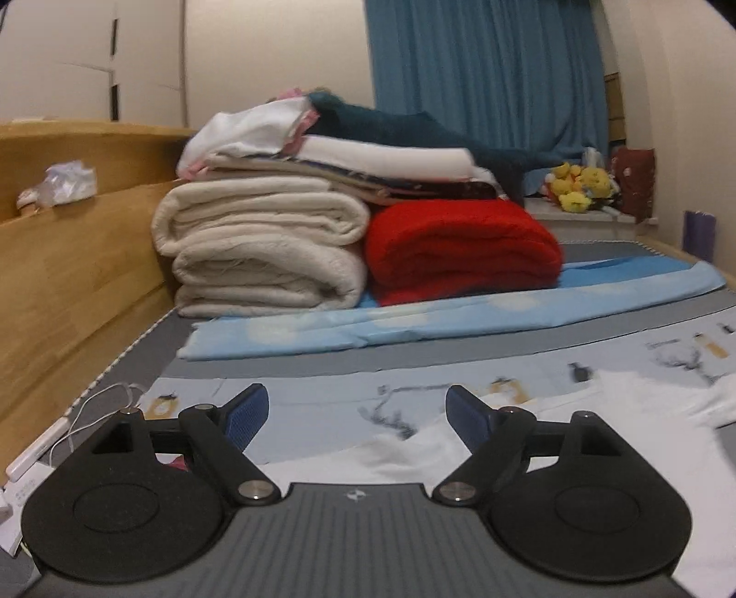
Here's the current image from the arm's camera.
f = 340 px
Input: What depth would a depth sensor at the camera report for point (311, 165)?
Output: Close to 86.9 cm.
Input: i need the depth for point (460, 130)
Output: 182.1 cm or so.
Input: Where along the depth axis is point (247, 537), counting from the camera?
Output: About 4.7 cm from the camera.
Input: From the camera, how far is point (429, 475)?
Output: Roughly 40.5 cm from the viewpoint.
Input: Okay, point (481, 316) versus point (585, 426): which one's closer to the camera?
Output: point (585, 426)
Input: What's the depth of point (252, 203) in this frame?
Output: I'd say 86.1 cm.
